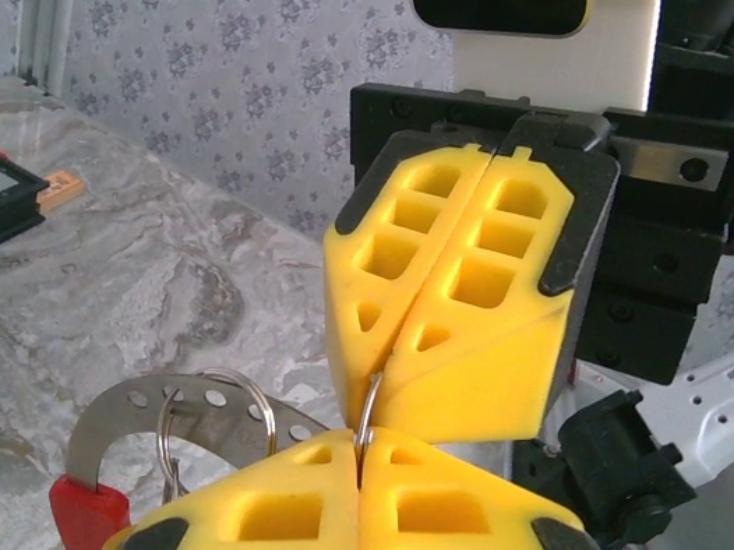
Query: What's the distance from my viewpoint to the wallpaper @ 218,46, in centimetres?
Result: Estimated at 67.4 centimetres.
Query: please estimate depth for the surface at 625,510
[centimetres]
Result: Around 38.9 centimetres.
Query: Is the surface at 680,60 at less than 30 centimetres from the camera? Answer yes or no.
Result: Yes
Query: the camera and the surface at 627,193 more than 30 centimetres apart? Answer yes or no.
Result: No
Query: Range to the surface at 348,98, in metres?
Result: The surface at 348,98 sits about 0.668 metres away.
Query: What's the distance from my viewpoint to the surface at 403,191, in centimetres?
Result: It's about 11.9 centimetres away.
